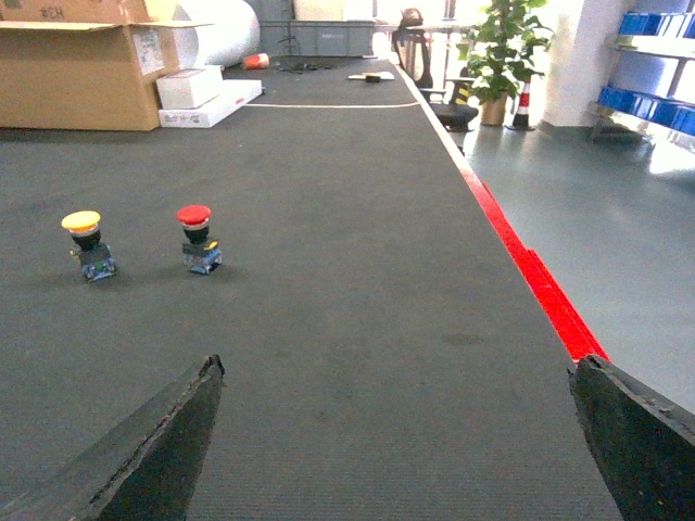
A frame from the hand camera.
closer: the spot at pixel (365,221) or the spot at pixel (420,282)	the spot at pixel (420,282)
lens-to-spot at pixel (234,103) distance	135.5 centimeters
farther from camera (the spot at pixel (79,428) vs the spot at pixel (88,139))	the spot at pixel (88,139)
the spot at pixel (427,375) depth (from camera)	39.9 centimeters
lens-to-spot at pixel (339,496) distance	30.3 centimeters
